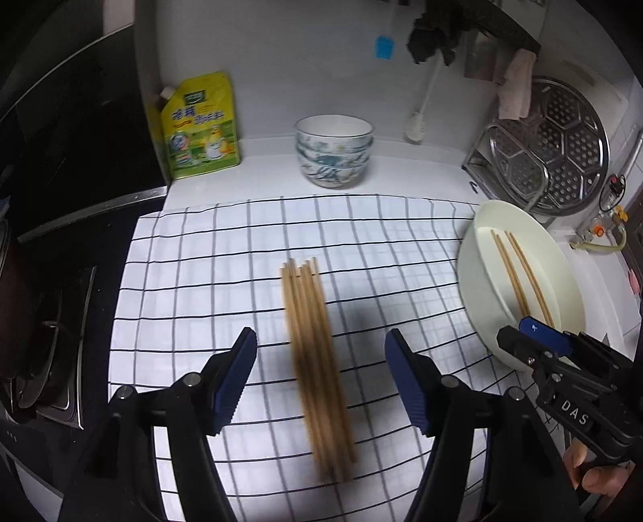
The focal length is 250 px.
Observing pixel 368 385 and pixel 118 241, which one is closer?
pixel 368 385

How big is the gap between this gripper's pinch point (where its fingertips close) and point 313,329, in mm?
130

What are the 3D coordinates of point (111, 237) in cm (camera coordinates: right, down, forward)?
(-33.6, -5.2, 28.6)

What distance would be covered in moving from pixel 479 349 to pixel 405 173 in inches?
14.32

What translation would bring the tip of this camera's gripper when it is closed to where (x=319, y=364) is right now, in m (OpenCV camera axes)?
(-0.001, 0.062, 0.106)

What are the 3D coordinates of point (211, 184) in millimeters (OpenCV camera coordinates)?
(-183, -142, 367)

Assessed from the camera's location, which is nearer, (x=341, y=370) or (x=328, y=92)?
(x=341, y=370)

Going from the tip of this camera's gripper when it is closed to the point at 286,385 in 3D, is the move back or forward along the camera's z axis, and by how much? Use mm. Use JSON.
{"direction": "forward", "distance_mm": 91}

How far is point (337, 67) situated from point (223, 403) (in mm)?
459

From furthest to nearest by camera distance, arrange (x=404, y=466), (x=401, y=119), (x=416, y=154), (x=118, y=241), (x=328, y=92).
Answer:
1. (x=416, y=154)
2. (x=401, y=119)
3. (x=328, y=92)
4. (x=118, y=241)
5. (x=404, y=466)

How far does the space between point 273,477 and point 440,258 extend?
354 millimetres

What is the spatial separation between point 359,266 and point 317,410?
181mm

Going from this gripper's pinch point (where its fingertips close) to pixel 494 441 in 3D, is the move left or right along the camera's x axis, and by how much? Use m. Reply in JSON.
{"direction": "right", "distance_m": 0.057}

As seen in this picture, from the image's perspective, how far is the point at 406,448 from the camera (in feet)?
0.637

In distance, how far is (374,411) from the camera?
216 millimetres

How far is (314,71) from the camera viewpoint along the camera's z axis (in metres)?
0.312

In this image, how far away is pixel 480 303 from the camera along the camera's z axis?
10.00 inches

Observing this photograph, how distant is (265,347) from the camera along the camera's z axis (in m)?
0.240

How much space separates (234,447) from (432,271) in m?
0.327

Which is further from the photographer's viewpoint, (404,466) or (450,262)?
(450,262)

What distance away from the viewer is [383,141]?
0.452m

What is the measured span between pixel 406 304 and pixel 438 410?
23.4 cm

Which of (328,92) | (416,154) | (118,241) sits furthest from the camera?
(416,154)

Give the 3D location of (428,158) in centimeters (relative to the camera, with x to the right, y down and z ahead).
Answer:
(25.3, -26.3, 50.0)

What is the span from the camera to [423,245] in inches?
13.76

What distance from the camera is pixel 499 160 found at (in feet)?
1.368

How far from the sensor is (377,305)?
28.4cm
